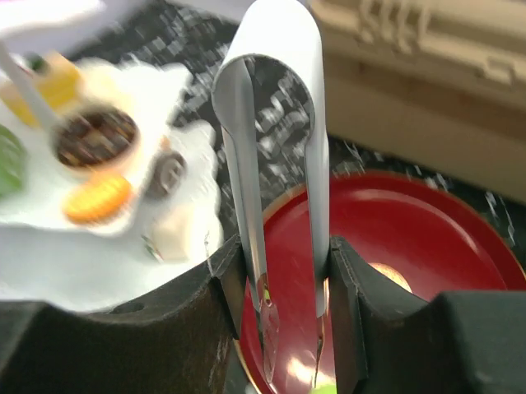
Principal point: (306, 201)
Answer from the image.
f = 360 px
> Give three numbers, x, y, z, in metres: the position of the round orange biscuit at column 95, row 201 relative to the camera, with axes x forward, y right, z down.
(0.262, -0.156, 0.001)
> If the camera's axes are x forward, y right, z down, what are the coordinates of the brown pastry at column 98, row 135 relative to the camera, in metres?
(0.286, -0.168, -0.053)
